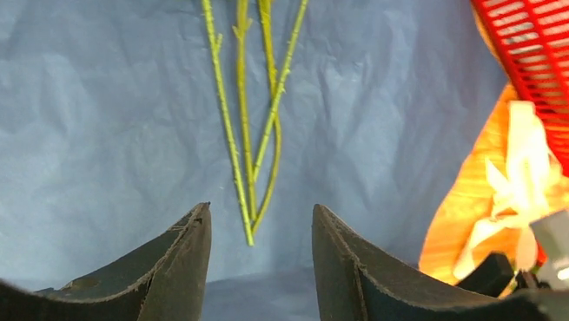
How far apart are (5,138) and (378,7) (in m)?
0.362

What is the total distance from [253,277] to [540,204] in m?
0.451

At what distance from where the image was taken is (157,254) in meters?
0.090

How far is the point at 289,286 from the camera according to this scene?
1.213 ft

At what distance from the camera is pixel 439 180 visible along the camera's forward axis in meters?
0.471

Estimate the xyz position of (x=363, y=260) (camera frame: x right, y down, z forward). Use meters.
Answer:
(0.019, 0.024, 0.091)

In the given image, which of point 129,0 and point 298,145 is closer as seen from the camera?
point 129,0

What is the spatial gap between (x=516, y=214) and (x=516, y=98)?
165 mm

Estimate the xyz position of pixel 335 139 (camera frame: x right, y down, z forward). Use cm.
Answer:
(5.2, -2.2, 39.2)

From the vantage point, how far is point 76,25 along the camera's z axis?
268 millimetres

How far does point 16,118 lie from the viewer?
24.6 cm

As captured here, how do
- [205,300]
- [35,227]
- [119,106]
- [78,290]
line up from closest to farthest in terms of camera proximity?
[78,290] < [35,227] < [119,106] < [205,300]

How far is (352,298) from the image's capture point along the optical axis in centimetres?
8.2

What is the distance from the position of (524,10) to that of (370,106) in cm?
22.4

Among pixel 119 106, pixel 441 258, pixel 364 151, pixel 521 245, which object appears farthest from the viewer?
pixel 521 245

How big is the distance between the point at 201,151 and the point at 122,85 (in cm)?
8.2

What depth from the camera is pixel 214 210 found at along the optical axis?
1.082ft

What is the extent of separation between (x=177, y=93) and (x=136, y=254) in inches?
9.30

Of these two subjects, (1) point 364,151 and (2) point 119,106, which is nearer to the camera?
(2) point 119,106

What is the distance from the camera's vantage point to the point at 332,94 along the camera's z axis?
15.17 inches

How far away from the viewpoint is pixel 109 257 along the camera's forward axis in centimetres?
28.2

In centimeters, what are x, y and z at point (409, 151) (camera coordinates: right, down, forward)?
(14.3, -1.0, 44.0)

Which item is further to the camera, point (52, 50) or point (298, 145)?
point (298, 145)
